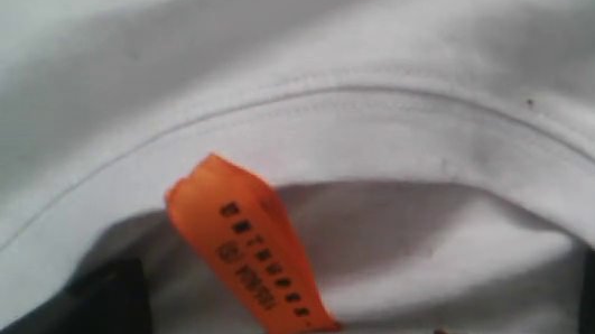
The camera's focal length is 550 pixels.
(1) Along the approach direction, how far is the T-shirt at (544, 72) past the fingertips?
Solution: 8 mm
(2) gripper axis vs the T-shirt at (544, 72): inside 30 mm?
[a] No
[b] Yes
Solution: a
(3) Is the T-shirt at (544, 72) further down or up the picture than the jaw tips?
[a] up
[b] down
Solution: a
